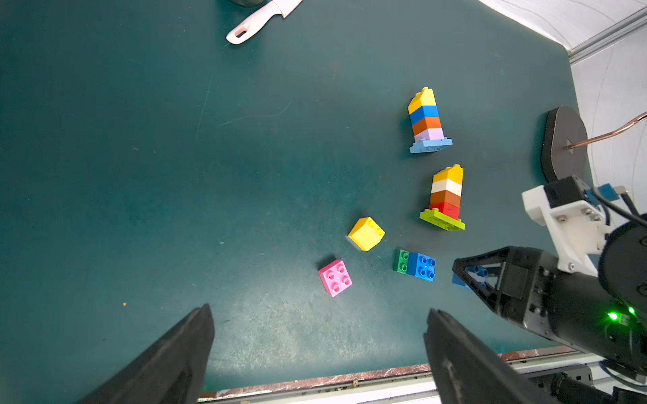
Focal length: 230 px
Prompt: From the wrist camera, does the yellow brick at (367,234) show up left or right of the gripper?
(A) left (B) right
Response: B

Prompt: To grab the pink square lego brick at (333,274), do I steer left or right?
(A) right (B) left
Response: A

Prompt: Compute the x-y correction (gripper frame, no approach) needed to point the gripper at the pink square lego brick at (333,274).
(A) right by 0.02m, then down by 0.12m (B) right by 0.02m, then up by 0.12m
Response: A

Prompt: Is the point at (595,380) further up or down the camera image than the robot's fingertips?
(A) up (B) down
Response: B

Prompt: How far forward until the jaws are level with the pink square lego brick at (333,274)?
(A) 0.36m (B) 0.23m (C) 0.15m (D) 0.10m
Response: C

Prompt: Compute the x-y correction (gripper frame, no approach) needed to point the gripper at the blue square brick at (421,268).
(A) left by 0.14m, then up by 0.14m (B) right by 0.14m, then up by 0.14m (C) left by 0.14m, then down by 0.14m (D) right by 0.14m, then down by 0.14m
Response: D

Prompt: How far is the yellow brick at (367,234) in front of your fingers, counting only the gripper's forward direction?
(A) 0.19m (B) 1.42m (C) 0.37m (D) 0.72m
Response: A

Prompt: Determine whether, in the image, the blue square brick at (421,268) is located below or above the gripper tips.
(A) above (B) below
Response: A

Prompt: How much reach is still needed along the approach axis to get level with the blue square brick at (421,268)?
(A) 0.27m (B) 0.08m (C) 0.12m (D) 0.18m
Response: D

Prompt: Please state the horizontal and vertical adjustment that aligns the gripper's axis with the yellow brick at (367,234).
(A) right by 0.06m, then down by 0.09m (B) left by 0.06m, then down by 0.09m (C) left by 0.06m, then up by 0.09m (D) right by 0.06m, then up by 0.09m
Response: A

